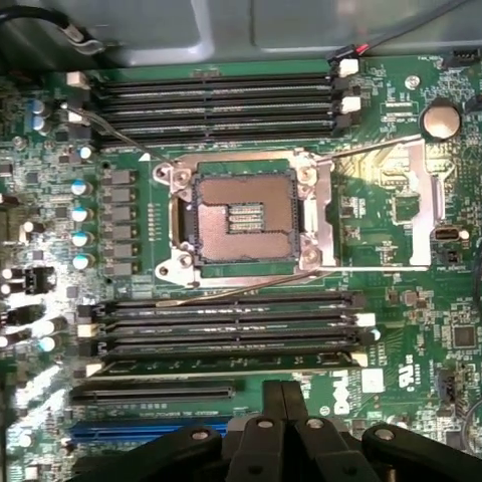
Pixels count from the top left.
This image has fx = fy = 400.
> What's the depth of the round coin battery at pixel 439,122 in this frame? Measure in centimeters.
Approximately 22.2 cm.
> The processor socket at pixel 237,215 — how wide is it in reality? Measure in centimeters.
Approximately 5.7 cm.
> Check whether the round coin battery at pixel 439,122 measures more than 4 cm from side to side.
No.
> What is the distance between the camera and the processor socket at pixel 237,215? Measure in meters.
Approximately 0.225 m.
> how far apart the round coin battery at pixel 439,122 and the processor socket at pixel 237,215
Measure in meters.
Approximately 0.126 m.
